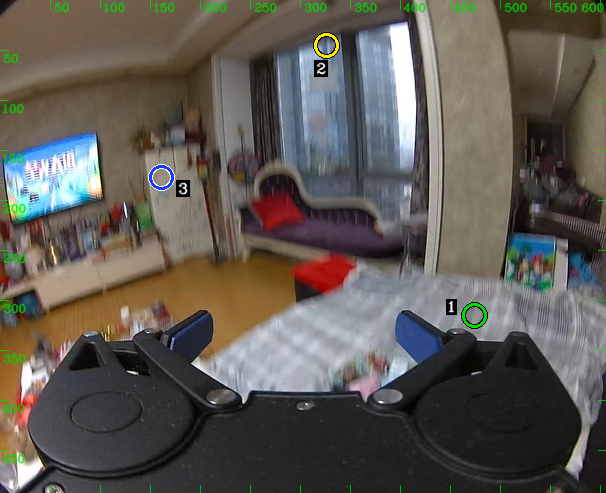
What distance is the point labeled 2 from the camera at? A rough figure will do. 2.4 m
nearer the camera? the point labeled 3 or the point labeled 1 The point labeled 1
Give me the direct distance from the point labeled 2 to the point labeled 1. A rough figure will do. 2.8 m
